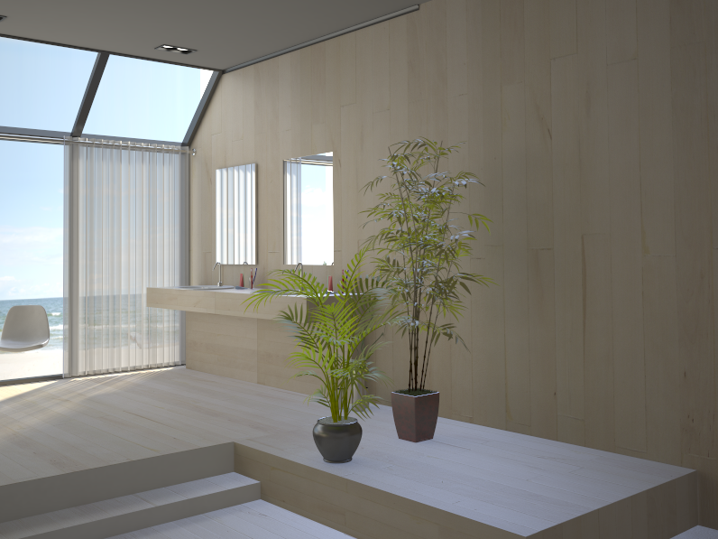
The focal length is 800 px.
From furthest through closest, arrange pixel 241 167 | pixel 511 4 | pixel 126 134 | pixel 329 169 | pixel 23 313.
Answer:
pixel 126 134
pixel 241 167
pixel 23 313
pixel 329 169
pixel 511 4

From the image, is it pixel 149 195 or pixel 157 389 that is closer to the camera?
pixel 157 389

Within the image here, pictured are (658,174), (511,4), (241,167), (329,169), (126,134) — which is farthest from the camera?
(126,134)

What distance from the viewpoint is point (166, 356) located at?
7.54 metres

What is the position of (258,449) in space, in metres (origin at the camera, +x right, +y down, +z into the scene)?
(-0.55, 0.99, 4.48)

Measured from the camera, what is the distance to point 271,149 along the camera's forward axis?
6.68 meters

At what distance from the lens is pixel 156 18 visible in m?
5.60

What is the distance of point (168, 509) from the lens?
4092 millimetres

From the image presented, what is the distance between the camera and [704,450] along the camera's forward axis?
3.94 meters

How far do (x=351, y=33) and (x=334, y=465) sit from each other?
10.7ft

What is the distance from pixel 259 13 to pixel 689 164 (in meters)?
3.08

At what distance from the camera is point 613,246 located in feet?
14.0

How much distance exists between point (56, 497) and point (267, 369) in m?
2.67

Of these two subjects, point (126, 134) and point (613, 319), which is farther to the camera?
point (126, 134)

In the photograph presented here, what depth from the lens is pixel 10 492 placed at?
12.6ft

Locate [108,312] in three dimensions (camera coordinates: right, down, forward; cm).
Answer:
(-222, 38, 714)

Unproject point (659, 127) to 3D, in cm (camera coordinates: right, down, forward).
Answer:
(154, -73, 405)

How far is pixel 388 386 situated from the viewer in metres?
5.65

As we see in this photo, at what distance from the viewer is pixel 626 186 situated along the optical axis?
4203 mm

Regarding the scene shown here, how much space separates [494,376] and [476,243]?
2.69 feet

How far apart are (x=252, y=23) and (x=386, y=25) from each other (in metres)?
1.00

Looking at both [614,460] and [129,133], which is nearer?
[614,460]

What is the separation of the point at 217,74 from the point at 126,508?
4.37 meters
